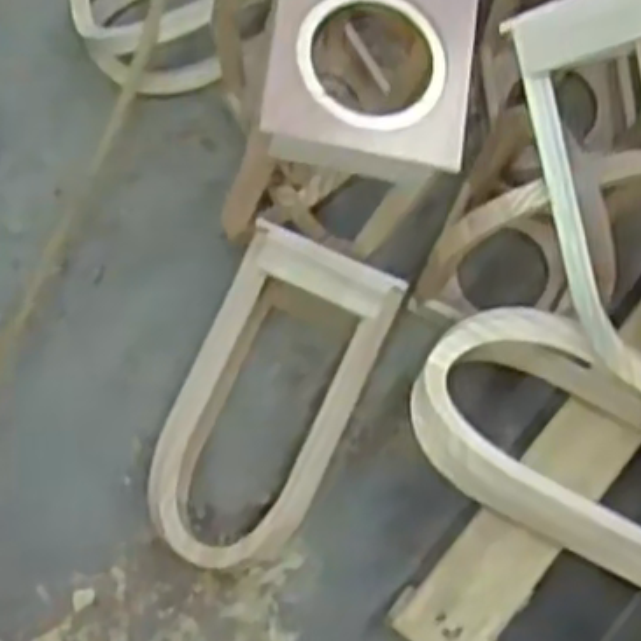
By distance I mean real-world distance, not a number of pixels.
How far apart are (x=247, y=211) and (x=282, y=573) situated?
1.004 ft

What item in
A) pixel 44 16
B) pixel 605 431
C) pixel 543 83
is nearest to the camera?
pixel 543 83

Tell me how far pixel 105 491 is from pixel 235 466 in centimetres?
11.3

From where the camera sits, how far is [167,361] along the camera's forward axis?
3.172 feet

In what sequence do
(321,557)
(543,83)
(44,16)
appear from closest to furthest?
(543,83), (321,557), (44,16)

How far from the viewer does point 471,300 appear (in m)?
0.96

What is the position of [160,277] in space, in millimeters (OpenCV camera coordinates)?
(-142, -38, 973)

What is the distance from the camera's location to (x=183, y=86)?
0.96 m

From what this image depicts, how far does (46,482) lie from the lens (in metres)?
0.91

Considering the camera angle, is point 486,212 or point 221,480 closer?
point 486,212

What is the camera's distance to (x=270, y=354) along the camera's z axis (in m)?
0.93

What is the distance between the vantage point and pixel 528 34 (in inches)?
26.01

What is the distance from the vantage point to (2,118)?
987mm

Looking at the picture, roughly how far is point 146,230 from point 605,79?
16.46 inches

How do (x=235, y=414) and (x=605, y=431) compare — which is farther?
(x=235, y=414)

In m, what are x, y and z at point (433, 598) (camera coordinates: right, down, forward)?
(0.083, 0.203, 0.795)

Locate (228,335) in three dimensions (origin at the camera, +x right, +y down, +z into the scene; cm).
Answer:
(-7.0, 1.1, 83.7)

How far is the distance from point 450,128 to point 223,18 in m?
0.21

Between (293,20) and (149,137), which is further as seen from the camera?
(149,137)

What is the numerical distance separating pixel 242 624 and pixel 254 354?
22.7 cm

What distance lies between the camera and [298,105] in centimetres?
67.1

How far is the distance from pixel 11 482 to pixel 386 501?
315 millimetres

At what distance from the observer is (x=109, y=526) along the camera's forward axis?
2.989 feet
